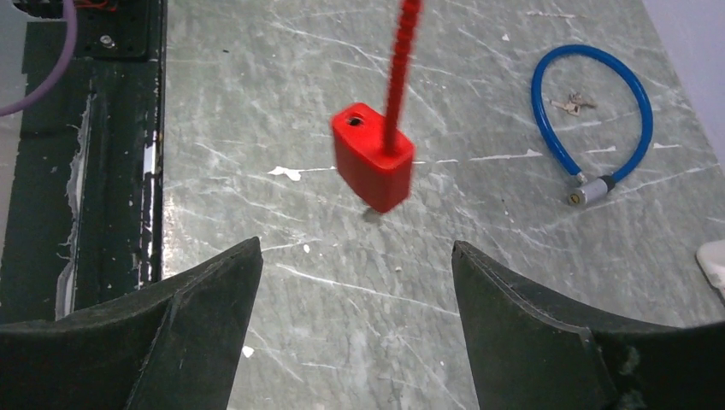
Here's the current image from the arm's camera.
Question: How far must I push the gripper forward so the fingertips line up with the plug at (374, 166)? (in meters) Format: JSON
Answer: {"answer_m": 0.011}

